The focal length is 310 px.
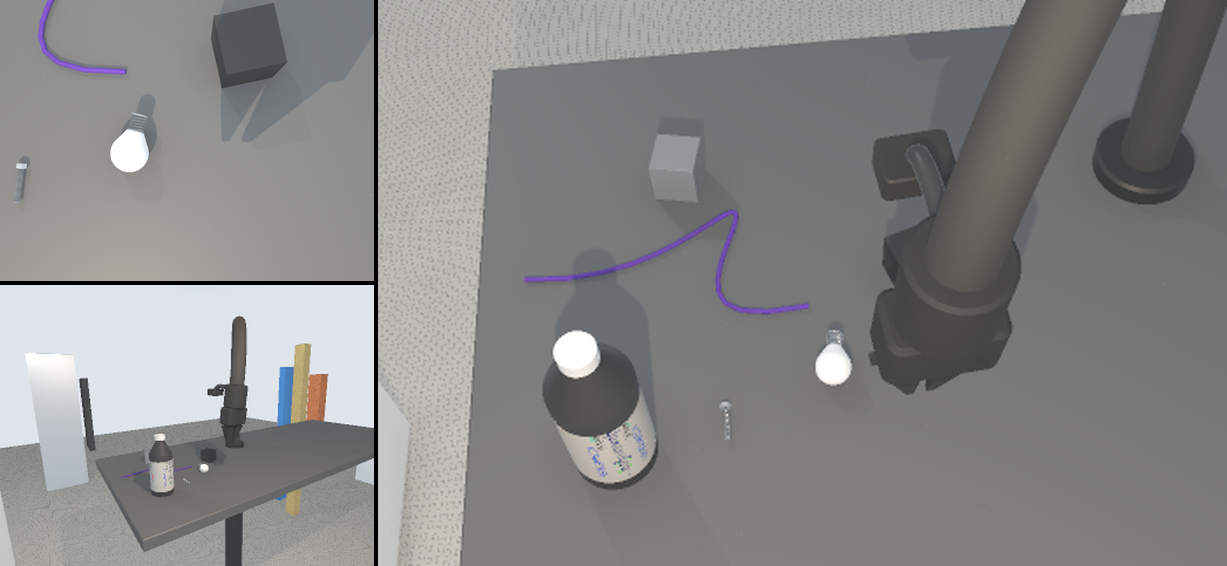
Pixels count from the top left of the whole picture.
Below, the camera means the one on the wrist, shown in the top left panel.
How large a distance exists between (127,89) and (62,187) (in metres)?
0.100

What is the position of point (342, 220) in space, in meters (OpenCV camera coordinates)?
(0.128, 0.066, 0.258)

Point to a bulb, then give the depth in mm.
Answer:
[130, 146], 237 mm

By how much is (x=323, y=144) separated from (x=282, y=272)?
0.362 feet

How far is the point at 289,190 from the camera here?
26.0 centimetres

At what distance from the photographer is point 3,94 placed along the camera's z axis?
27.2 cm

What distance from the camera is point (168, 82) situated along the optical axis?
0.268m

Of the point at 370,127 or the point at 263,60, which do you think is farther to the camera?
the point at 370,127

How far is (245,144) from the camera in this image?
0.263 metres

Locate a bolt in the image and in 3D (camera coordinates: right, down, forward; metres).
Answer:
(19, 180), at (-0.140, 0.034, 0.262)

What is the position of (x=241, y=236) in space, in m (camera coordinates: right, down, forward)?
(0.045, 0.080, 0.259)

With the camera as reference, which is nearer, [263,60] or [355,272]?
[263,60]

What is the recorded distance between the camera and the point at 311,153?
0.857 feet

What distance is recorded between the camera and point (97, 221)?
0.264 m

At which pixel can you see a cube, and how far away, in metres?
(248,45), 0.223 metres

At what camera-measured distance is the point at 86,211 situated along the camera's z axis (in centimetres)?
26.4

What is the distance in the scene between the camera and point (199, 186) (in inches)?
10.34

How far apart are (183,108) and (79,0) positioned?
132 millimetres

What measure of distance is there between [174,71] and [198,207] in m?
0.116

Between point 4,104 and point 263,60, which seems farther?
point 4,104
